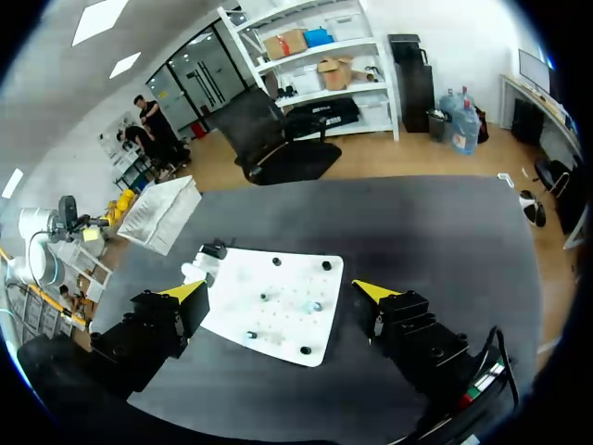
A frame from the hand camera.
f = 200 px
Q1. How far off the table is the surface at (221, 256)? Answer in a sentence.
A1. Relative to the table, the height of the surface at (221, 256) is 0.019 meters.

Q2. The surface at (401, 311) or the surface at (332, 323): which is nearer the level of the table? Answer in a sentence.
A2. The one that's lower is the surface at (332, 323).

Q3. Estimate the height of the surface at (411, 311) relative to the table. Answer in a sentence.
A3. Relative to the table, the height of the surface at (411, 311) is 0.174 meters.

